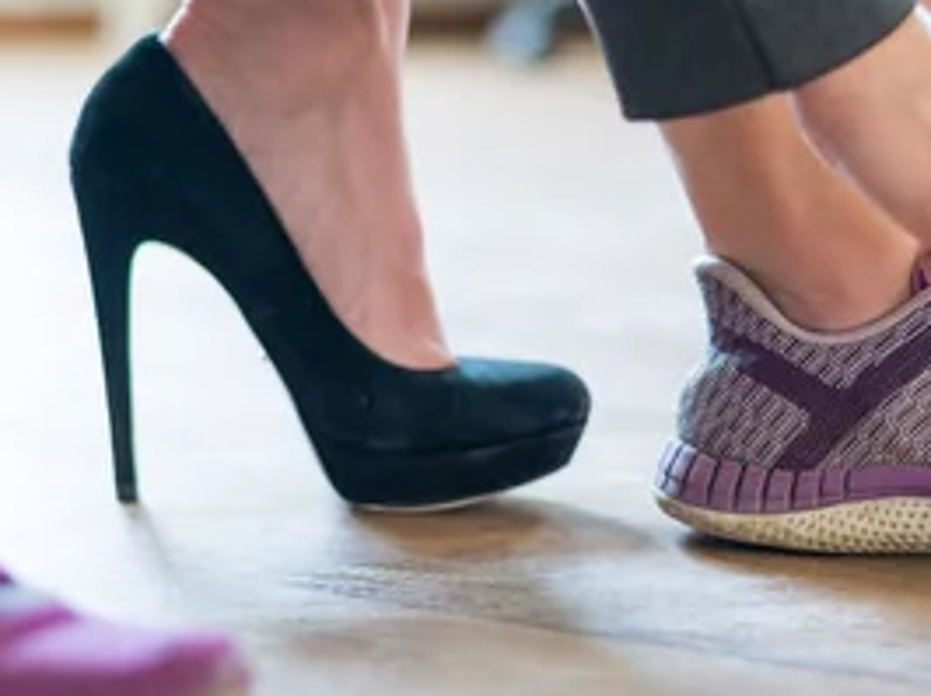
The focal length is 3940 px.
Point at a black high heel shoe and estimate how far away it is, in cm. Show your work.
Pixel: (288, 313)
Edge pixels: (78, 134), (512, 487)
Apparent span = sqrt((512 - 78)^2 + (487 - 134)^2) = 559 px
Actual span ≈ 21.6 cm
Distance = focal length * actual span / apparent span = 3940 * 21.6 / 559 = 152.2 cm
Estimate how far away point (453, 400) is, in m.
1.50
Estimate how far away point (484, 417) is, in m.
1.50
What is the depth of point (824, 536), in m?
1.44
